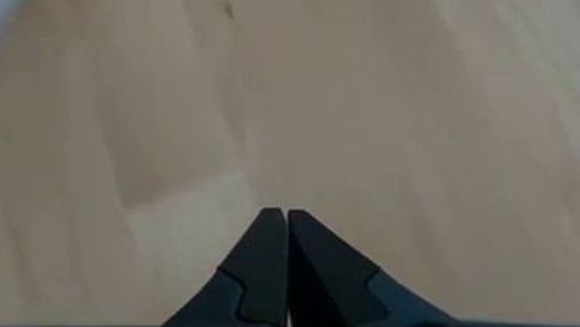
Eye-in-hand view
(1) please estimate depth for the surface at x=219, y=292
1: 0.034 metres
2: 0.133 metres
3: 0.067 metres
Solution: 3
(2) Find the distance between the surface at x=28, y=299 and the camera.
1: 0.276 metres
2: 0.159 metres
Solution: 2
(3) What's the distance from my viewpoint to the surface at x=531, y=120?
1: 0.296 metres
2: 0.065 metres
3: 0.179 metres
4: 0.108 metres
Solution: 3
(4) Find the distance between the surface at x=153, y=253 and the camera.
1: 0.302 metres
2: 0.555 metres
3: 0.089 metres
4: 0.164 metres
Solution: 4
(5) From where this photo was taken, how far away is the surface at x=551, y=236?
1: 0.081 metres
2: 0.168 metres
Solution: 2
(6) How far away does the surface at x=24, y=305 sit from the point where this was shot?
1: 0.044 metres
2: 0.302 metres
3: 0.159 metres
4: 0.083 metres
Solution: 3
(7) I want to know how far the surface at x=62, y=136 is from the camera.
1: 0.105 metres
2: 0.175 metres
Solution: 2
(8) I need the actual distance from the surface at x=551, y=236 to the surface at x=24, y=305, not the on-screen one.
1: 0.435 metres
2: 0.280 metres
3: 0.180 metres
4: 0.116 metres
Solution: 3
